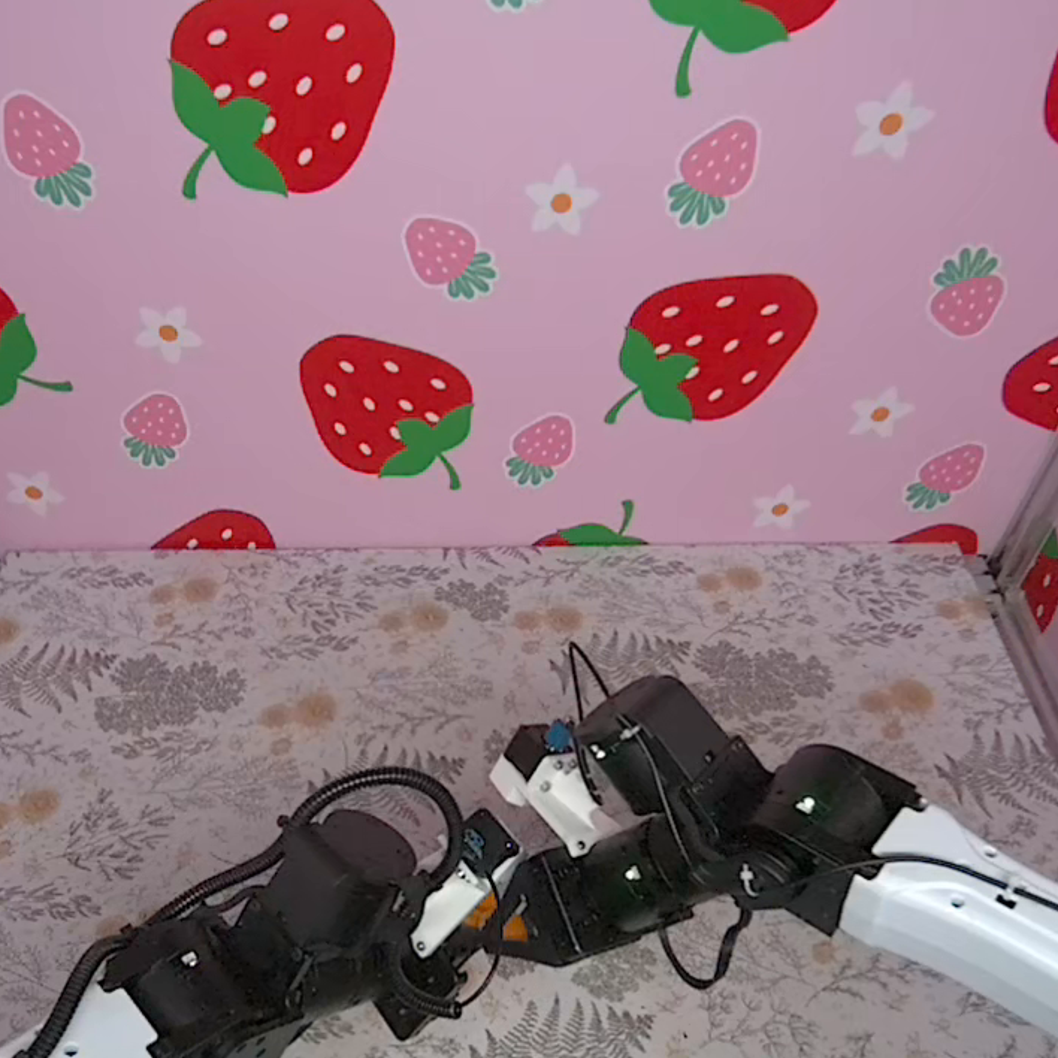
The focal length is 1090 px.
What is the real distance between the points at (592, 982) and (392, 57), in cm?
77.5
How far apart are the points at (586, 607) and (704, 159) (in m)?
0.46
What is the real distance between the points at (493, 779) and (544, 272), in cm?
52.8
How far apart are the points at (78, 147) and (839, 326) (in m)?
0.71
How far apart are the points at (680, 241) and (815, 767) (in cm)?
61.4
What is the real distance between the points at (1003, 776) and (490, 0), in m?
0.83
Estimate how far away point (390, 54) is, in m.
0.86
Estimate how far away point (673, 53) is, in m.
0.87
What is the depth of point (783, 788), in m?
0.54
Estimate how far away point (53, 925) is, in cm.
96.1
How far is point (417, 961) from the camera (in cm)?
66.9
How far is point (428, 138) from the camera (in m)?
0.92
